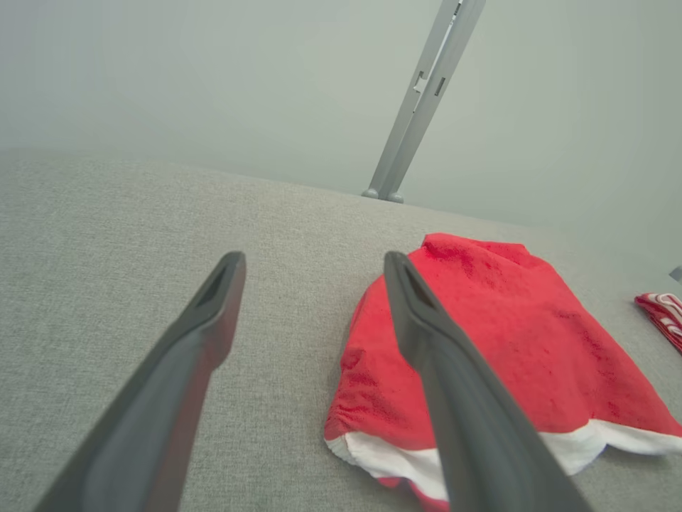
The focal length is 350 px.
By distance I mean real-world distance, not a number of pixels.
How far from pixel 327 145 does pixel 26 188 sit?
1.770 feet

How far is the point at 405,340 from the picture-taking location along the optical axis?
0.088 meters

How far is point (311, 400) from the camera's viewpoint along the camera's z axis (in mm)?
228

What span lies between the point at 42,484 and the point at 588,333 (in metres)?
0.342

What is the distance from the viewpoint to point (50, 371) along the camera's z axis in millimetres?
185

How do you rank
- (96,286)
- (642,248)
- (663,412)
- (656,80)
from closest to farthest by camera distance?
(96,286)
(663,412)
(656,80)
(642,248)

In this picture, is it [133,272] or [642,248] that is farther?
[642,248]

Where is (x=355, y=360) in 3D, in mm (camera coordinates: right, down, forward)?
(9, 63, 214)

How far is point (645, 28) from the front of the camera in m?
0.680

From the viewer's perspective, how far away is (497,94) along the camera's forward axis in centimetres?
72.4

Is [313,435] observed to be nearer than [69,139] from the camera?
Yes

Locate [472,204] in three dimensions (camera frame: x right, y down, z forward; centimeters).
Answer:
(32.4, -13.0, 89.6)

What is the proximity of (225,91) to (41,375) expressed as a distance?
22.83 inches

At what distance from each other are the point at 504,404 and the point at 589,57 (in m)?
0.889

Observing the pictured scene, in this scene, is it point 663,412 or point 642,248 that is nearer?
point 663,412

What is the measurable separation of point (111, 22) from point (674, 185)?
132.4cm

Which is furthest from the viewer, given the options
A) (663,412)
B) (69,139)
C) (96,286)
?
(69,139)

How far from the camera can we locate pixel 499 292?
0.841 ft

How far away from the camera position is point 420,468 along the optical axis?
0.190 metres

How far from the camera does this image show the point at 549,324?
0.797 feet

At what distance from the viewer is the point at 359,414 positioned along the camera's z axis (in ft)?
0.645

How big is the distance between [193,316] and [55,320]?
20.1 cm

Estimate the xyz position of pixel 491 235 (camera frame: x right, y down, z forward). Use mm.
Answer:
(212, -30, 511)
